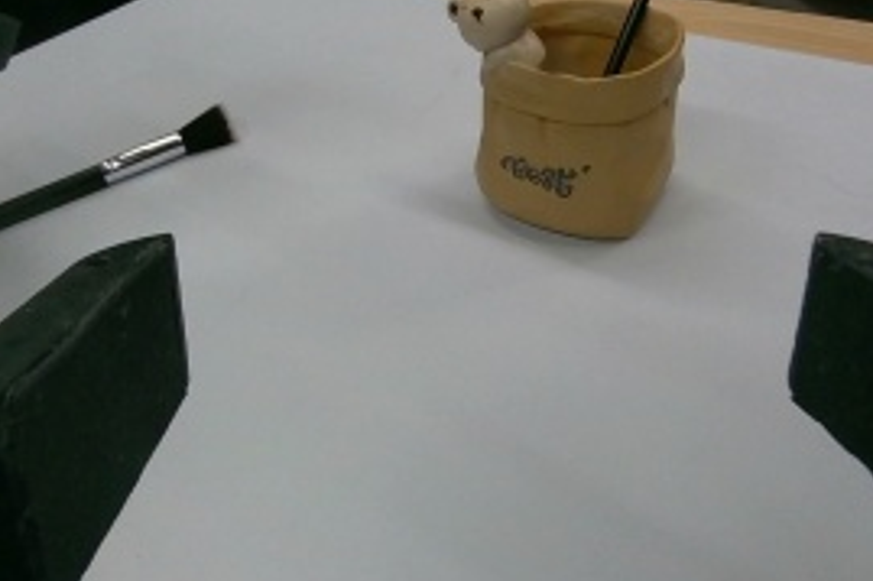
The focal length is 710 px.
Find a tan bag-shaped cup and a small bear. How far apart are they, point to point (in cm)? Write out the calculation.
Tan bag-shaped cup: at (576, 144), depth ≈ 26.3 cm
Small bear: at (488, 14), depth ≈ 25.4 cm
Offset in the image plane ≈ 5.7 cm
Depth offset = 26.3 − 25.4 = 0.9 cm
Straight-line distance = √(offset in the image plane² + depth offset²) = √(5.7² + 0.9²) = 5.8 cm
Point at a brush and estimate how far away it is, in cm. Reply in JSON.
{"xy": [209, 131], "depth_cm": 39.6}
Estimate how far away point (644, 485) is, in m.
0.208
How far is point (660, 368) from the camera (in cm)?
23.9
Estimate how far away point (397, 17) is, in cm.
50.8
